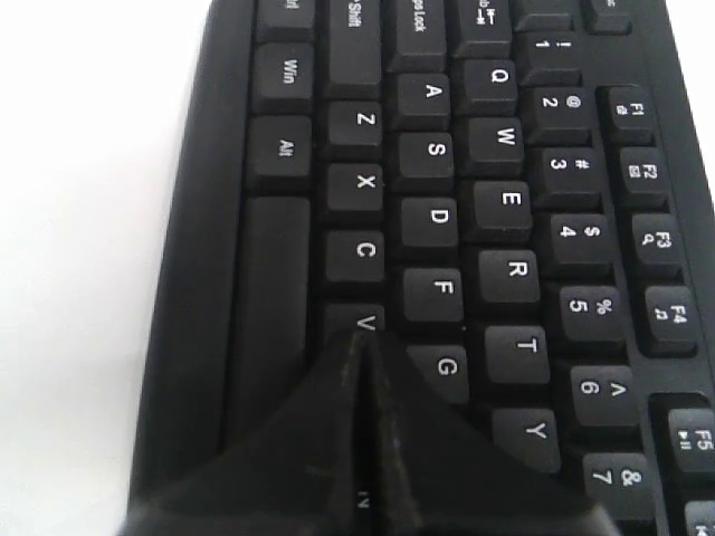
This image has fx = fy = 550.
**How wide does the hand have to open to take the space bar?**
about 1.7 cm

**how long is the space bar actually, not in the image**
about 5.2 cm

